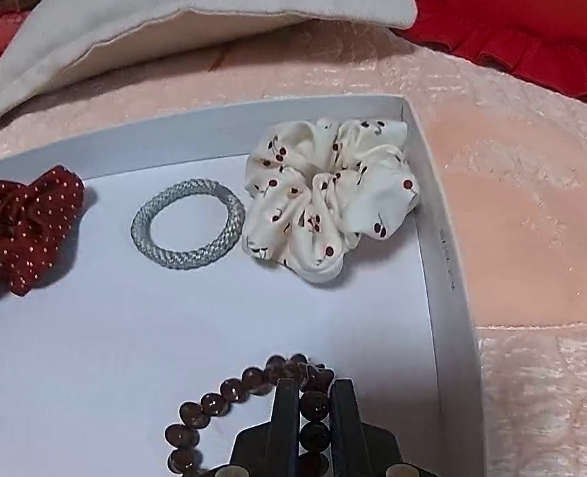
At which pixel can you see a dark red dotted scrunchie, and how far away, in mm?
[16,231], 195 mm

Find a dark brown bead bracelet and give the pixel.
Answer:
(205, 410)

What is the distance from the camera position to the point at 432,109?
0.799 ft

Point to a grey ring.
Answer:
(188, 224)

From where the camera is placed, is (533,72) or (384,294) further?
(533,72)

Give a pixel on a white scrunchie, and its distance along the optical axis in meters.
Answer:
(336, 193), 0.165 meters

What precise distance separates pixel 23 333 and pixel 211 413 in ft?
0.395

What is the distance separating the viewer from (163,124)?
0.230 m

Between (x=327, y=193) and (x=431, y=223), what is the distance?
45 mm

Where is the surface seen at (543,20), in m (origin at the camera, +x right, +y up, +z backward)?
(0.189, 0.176, -0.255)

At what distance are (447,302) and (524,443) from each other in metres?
0.061

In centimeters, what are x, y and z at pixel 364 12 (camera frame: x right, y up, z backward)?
(4.5, 14.9, -24.6)

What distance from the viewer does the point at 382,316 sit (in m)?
0.165

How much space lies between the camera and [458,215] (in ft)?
0.627

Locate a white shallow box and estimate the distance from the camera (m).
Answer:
(452,279), 0.143 m

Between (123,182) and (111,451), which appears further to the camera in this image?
(123,182)

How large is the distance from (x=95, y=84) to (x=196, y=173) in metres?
0.205

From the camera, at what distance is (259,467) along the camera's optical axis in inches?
3.03

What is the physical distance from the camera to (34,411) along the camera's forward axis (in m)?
0.157

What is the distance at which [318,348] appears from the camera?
0.526 feet

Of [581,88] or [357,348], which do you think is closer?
[357,348]

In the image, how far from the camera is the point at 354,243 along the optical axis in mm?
164
